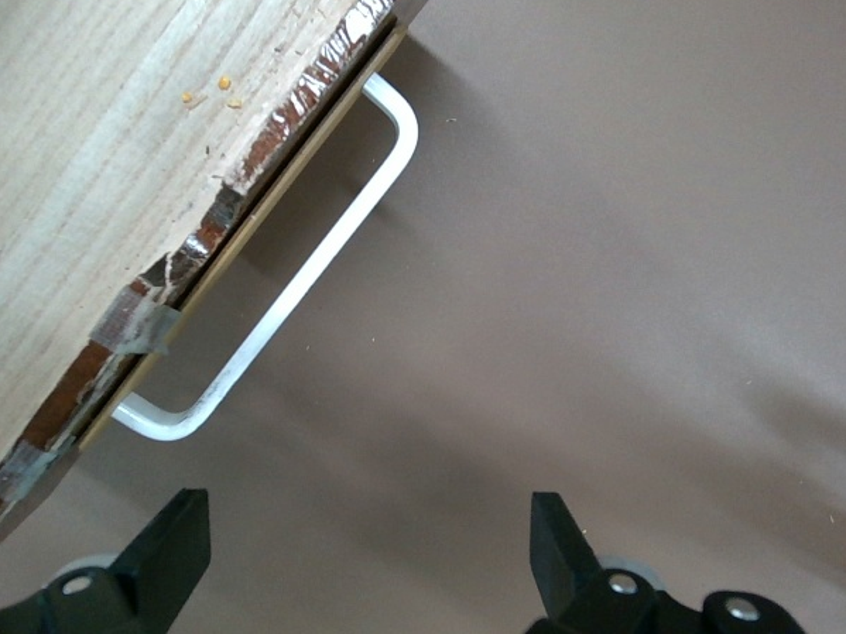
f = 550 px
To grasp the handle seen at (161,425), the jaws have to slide left.
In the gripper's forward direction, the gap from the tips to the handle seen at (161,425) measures 5.2 centimetres.
